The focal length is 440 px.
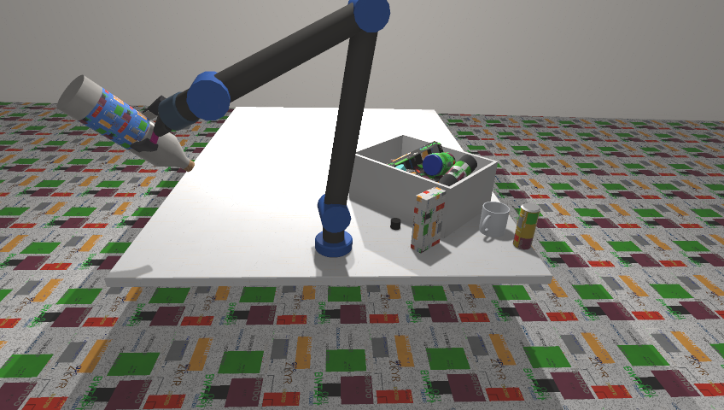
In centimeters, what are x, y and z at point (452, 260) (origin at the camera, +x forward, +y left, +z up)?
(124.2, -25.5, -15.8)

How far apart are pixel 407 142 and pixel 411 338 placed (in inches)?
31.47

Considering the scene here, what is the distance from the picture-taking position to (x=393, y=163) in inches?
59.13

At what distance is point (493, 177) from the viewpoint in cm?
148.7

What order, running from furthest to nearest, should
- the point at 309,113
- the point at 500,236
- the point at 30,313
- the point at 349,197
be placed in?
the point at 309,113
the point at 30,313
the point at 349,197
the point at 500,236

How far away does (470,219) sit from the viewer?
1450 millimetres

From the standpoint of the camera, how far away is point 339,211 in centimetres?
118.0

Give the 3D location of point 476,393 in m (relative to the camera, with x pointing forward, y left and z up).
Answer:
(1.574, -0.412, -0.676)

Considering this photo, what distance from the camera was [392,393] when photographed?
156.3cm

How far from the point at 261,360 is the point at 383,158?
2.953 ft

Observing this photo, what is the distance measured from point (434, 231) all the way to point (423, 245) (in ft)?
0.19

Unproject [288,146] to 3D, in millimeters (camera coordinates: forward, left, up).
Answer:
(2021, 340, 270)

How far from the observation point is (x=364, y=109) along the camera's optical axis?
2.61 metres

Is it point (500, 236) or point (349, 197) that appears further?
point (349, 197)

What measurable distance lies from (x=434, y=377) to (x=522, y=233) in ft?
2.26

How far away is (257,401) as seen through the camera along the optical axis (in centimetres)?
151.9

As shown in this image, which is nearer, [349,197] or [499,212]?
[499,212]

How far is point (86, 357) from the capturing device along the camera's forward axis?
166.7 centimetres

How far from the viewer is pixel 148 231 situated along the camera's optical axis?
133.2cm

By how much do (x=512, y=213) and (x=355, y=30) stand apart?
2.11 metres

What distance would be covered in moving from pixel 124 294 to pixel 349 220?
4.476 ft

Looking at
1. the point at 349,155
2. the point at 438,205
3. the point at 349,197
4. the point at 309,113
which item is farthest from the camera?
the point at 309,113

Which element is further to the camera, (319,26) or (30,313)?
(30,313)
